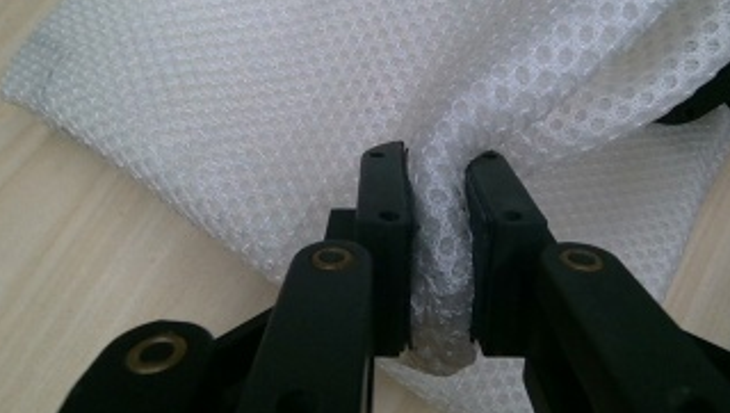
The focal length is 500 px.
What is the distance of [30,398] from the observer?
0.151 m

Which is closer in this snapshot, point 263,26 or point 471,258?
point 471,258

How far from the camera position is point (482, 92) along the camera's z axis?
0.098m

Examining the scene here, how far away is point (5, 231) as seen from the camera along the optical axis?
6.40 inches

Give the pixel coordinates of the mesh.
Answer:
(368, 37)

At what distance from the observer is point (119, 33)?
0.168 meters

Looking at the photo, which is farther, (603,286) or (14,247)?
(14,247)

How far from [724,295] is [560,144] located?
9.5cm

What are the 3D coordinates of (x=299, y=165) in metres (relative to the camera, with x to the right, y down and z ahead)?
(-0.020, -0.013, 0.155)

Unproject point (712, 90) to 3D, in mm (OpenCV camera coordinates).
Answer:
(104, -35, 139)

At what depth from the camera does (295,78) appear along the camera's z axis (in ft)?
0.542

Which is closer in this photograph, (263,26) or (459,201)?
(459,201)

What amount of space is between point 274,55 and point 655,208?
0.445 ft

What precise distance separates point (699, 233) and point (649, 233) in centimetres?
2.3

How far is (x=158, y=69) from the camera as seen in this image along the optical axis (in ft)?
0.540

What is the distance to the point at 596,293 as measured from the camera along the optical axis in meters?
0.066

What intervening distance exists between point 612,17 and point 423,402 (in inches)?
4.54

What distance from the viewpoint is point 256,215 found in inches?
5.62
